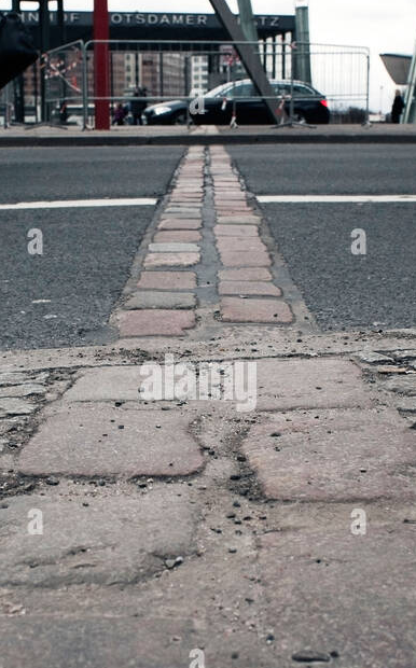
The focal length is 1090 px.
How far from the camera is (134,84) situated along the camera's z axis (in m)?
29.4

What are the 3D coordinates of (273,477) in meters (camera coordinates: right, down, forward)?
(0.13, 0.28, 2.07)

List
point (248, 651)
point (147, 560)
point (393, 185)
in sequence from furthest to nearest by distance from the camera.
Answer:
point (393, 185)
point (147, 560)
point (248, 651)

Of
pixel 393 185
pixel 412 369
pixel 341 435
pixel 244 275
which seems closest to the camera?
pixel 341 435

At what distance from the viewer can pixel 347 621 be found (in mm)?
1512

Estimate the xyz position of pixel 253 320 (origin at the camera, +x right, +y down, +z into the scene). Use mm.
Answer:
(141, -39, 3375)

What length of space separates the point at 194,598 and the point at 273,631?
151mm

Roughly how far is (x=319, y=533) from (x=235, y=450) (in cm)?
44

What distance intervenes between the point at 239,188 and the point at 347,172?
124cm

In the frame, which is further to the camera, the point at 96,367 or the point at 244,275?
the point at 244,275

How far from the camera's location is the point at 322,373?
110 inches

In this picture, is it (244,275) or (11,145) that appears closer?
(244,275)

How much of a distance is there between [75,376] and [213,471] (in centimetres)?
80

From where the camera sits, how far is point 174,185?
23.5 ft

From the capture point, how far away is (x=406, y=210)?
5.78 meters

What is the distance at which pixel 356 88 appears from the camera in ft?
55.8

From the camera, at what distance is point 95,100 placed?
45.2ft

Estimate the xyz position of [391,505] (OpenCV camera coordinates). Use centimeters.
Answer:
(33, 31, 194)

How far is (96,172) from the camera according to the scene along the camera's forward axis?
314 inches

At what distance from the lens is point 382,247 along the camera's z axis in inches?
186

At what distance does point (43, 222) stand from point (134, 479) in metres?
3.56

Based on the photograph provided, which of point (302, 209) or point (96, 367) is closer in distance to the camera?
point (96, 367)

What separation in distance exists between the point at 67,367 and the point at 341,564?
4.50 feet
